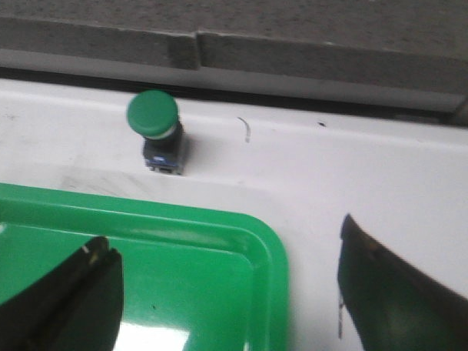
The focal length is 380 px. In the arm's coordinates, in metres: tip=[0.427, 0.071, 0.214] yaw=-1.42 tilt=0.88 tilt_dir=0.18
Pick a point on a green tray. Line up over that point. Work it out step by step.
Green tray: pixel (207, 272)
Where the gripper would land: (239, 326)
Error right in the image ≈ -0.023 m
Error up in the image ≈ 0.038 m
Image right, in the arm's axes = (cos(yaw), sin(yaw)) = (cos(-1.42), sin(-1.42)) = (0.150, -0.989)
Image up, in the arm's axes = (-sin(yaw), cos(yaw)) = (0.989, 0.150)
Move = error right × image right + error up × image up = -0.023 × (0.150, -0.989) + 0.038 × (0.989, 0.150) = (0.034, 0.028) m
New position = tip + move = (0.427, 0.071) + (0.034, 0.028) = (0.461, 0.099) m
Distance to move = √(0.034² + 0.028²) = 0.044 m
Lined up already (within 0.02 m)? 0.044 ≥ 0.02, so no
